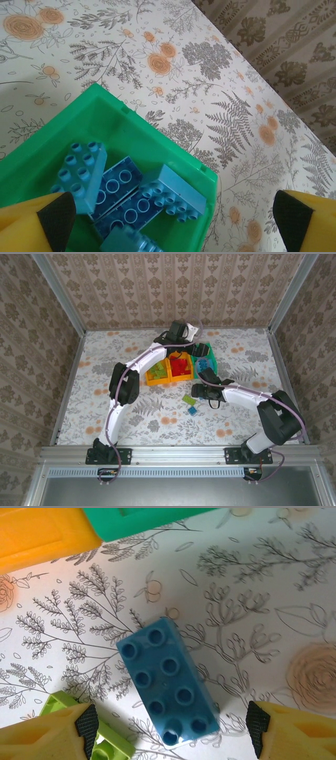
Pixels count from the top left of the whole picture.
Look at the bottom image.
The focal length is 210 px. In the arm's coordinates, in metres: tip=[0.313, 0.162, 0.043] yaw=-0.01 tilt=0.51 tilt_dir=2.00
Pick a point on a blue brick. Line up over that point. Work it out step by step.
Blue brick: at (168, 681)
Spot straight below the gripper: (176, 704)
Gap right in the picture ≈ -0.004 m
Gap up in the picture ≈ 0.011 m
Picture right, in the arm's axes = (cos(yaw), sin(yaw)) = (cos(-0.01), sin(-0.01)) = (1.000, -0.010)
Picture up, in the arm's axes = (-sin(yaw), cos(yaw)) = (0.010, 1.000)
Move = gap right × picture right + gap up × picture up = -0.004 × (1.000, -0.010) + 0.011 × (0.010, 1.000) = (-0.004, 0.011) m
Goal = tip + move = (0.313, 0.162) + (-0.004, 0.011) = (0.309, 0.173) m
Distance to move = √((-0.004)² + 0.011²) = 0.012 m
Lined up to begin with (within 0.02 m)? 0.012 < 0.02, so yes
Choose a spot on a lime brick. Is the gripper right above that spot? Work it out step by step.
Lime brick: at (107, 741)
Spot straight below the gripper: (176, 704)
Gap right in the picture ≈ -0.045 m
Gap up in the picture ≈ -0.028 m
Picture right, in the arm's axes = (cos(yaw), sin(yaw)) = (cos(-0.01), sin(-0.01)) = (1.000, -0.010)
Picture up, in the arm's axes = (-sin(yaw), cos(yaw)) = (0.010, 1.000)
Move = gap right × picture right + gap up × picture up = -0.045 × (1.000, -0.010) + (-0.028) × (0.010, 1.000) = (-0.045, -0.028) m
Goal = tip + move = (0.313, 0.162) + (-0.045, -0.028) = (0.268, 0.134) m
Distance to move = √((-0.045)² + (-0.028)²) = 0.053 m
Lined up (within 0.02 m)? 0.053 ≥ 0.02, so no
